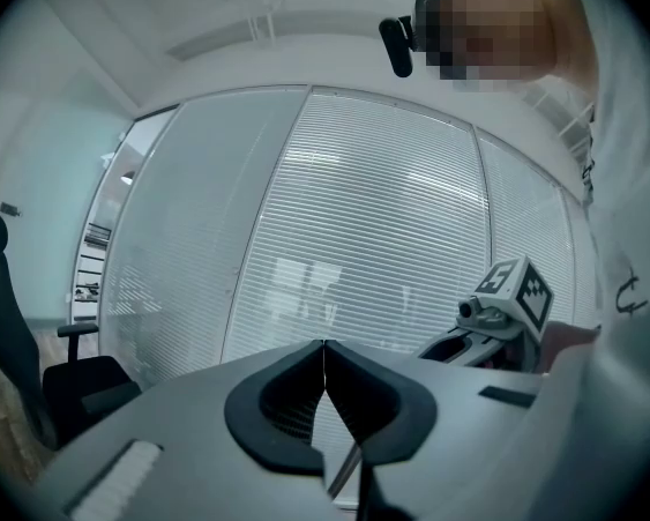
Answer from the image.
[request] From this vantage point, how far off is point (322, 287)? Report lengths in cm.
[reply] Roughly 67.7 cm.
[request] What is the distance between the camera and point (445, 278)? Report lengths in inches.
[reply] Roughly 26.2 in.
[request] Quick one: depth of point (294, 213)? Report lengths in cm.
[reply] Roughly 73.2 cm.
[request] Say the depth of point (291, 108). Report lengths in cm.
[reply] Roughly 84.7 cm.
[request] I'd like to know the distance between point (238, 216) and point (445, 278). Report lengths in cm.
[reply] Roughly 96.0 cm.
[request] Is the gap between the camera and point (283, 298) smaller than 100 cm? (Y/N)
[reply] Y.
